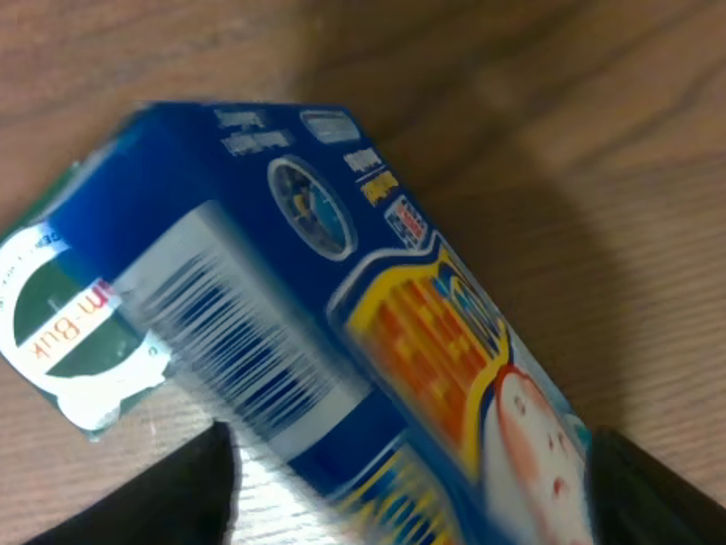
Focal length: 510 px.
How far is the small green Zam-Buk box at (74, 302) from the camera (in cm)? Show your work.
Physical span ≈ 6.0 cm
Opposite edges: (8, 231), (153, 386)
Span in the image = √((153 - 8)² + (386 - 231)²) = 212 px
Distance from the camera = focal length × physical span / span in the image = 510 × 6.0 / 212 = 14.4 cm
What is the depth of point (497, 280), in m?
0.175
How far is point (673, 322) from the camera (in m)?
0.179
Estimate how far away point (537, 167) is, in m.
0.166
